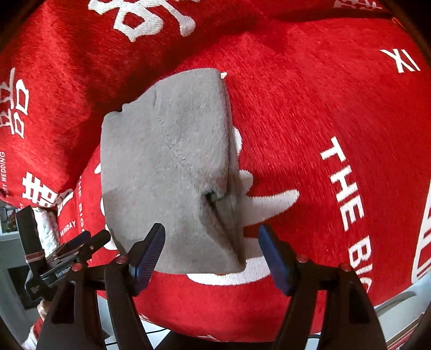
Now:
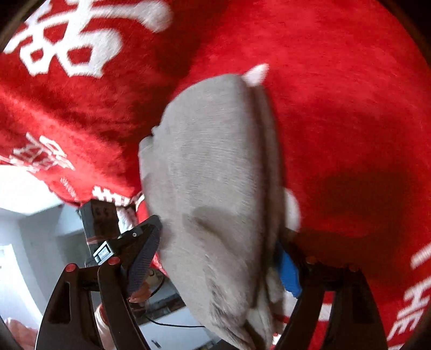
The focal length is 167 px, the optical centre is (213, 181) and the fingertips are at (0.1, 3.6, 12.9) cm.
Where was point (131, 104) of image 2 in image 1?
[128, 74]
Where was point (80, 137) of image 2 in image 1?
[68, 86]
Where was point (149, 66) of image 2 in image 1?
[160, 52]
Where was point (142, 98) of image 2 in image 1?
[139, 73]
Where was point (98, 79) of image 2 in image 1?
[128, 43]
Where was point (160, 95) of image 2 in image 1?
[148, 77]
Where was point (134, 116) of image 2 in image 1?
[122, 85]
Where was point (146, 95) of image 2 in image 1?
[142, 72]
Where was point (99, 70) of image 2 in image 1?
[134, 38]
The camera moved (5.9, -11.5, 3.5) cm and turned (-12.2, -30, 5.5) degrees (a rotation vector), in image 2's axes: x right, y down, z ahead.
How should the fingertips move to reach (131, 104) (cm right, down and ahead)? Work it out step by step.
Same point in image 1: (128, 74)
Lens distortion: too large to triangulate
Estimated depth ≈ 18.0 cm
Right of the camera ≈ -10.7 cm
Down from the camera ≈ -10.0 cm
Offset = (right, down, depth) - fingertips = (-10.7, -10.0, 18.0) - (0.1, 3.6, 12.9) = (-10.8, -13.6, 5.1) cm
Would the fingertips close on that exact spot? no
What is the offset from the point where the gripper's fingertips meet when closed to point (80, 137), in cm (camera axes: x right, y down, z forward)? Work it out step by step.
Same point in image 1: (68, 86)
Lens distortion: too large to triangulate
Estimated depth ≈ 19.3 cm
Right of the camera ≈ -21.0 cm
Down from the camera ≈ -6.9 cm
Offset = (right, down, depth) - fingertips = (-21.0, -6.9, 19.3) - (0.1, 3.6, 12.9) = (-21.1, -10.5, 6.4) cm
Would the fingertips close on that exact spot? no
